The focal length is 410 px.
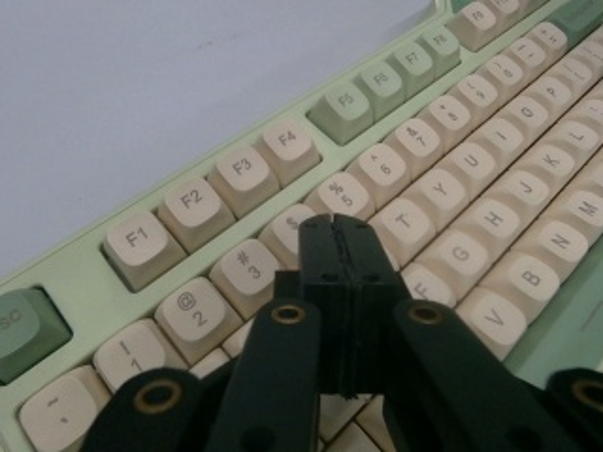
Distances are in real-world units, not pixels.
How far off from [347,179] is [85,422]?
0.097m

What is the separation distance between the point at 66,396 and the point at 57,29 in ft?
0.699

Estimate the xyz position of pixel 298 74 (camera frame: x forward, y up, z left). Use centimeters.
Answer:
(21.2, 7.9, 0.2)

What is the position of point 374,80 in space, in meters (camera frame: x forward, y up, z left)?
(0.154, 0.055, -0.027)

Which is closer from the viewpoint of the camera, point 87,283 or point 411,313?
point 411,313

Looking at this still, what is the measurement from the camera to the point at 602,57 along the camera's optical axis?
18.3 centimetres

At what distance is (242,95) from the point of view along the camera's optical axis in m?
0.201

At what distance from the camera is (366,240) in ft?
0.291

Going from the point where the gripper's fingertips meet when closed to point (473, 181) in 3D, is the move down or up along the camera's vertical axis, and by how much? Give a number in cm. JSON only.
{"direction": "up", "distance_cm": 2.2}

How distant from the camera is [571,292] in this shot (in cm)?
12.5

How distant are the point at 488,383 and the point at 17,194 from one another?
18.2cm

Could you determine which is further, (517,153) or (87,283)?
(517,153)

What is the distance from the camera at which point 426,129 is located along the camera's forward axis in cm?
14.7

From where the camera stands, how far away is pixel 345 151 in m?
0.147

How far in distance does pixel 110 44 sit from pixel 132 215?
0.150 meters

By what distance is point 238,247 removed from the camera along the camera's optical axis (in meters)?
0.116

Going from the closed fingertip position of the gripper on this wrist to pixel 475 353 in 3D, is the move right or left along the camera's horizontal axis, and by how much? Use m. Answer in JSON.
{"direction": "right", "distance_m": 0.019}

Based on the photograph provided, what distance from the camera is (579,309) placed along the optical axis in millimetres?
121

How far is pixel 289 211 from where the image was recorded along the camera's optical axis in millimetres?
124

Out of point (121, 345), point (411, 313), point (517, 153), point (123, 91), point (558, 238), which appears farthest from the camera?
point (123, 91)

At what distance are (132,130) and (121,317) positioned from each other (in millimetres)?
105

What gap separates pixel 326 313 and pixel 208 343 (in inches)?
1.75

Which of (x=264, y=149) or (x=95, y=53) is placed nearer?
(x=264, y=149)

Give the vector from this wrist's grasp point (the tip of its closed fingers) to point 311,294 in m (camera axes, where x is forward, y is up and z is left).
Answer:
(-0.037, -0.006, 0.005)

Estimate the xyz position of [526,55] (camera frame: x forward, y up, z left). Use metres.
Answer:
(0.174, 0.072, -0.095)

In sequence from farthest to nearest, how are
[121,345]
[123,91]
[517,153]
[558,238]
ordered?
[123,91] > [517,153] > [558,238] > [121,345]

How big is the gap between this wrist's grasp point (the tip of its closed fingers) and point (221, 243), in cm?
3.3
